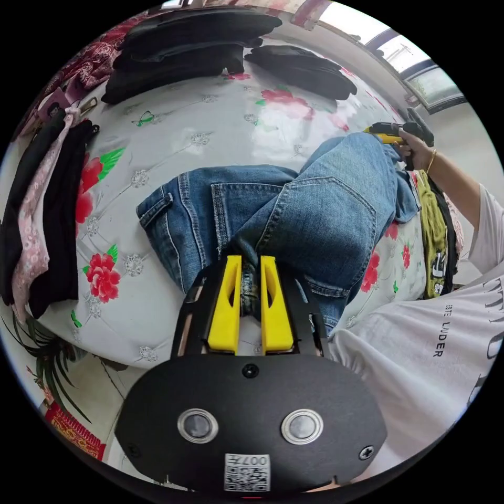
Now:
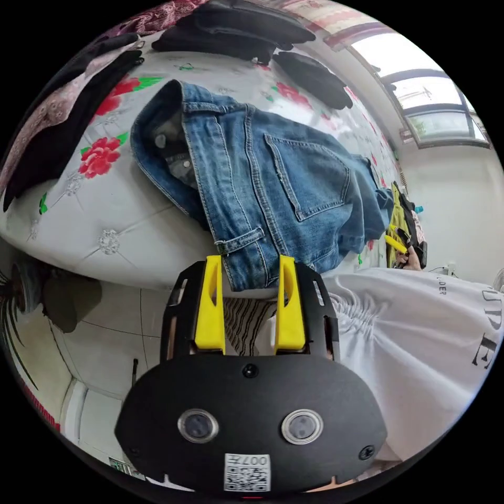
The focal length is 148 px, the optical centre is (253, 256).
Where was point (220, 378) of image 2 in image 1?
on the gripper
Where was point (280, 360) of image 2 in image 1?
on the gripper
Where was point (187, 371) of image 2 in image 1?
on the gripper
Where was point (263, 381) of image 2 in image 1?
on the gripper
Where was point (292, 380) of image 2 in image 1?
on the gripper
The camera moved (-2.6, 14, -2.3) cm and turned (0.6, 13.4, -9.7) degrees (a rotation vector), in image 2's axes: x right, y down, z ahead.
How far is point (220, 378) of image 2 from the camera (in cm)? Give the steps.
Match in image 1: it moves with the camera, so can't triangulate
Depth by eye ≈ 4.3 cm
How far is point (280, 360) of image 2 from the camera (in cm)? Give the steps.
Match in image 1: it moves with the camera, so can't triangulate
Depth by eye ≈ 5.0 cm
